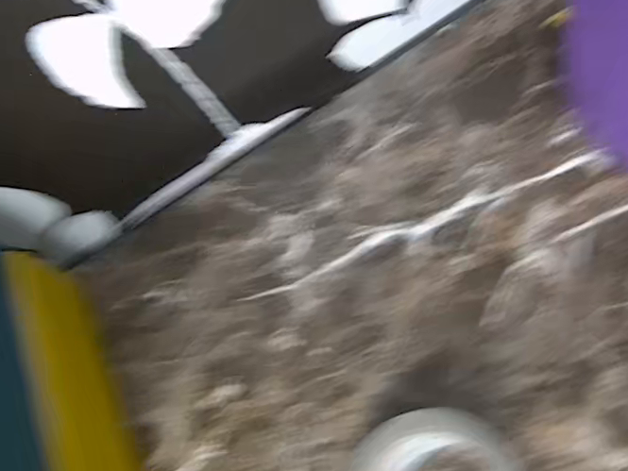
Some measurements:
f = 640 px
When the spot at pixel (x=549, y=226) and the spot at pixel (x=167, y=331) are compared by distance to the camera, the closer is the spot at pixel (x=549, y=226).
The straight-line distance between the spot at pixel (x=549, y=226) and the spot at pixel (x=104, y=262) is 377 millimetres.
Of the spot at pixel (x=578, y=326) and the spot at pixel (x=51, y=176), the more remote from the camera is the spot at pixel (x=51, y=176).
Relative to the camera, the spot at pixel (x=104, y=262) sits at a depth of 582 millimetres.
The actual distance between the spot at pixel (x=167, y=331) and the spot at pixel (x=51, y=176) is close to 160 millimetres.
Measured from the camera, the spot at pixel (x=214, y=125) is 564 millimetres away.
The camera sees the spot at pixel (x=551, y=470) at a depth of 353 millimetres.
Between the spot at pixel (x=551, y=470) and the spot at pixel (x=214, y=125), the distance is 369 millimetres.
